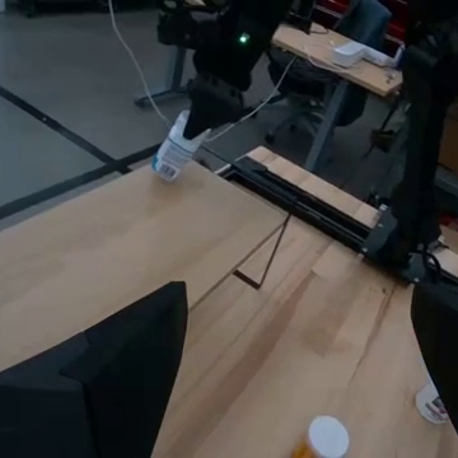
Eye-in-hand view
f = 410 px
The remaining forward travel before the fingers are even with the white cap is 23.4 centimeters.
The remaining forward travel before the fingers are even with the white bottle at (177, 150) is 40.7 centimeters.
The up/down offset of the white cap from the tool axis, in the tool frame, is 29.5 centimeters down.
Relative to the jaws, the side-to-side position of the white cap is 5.3 centimeters right.
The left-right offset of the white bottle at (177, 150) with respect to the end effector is 12.3 centimeters left.
